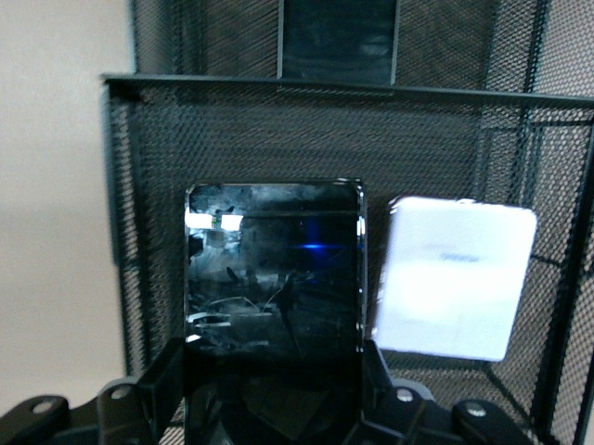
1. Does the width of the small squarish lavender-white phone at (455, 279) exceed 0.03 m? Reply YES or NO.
YES
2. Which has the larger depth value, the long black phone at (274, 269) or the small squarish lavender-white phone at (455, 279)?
the small squarish lavender-white phone
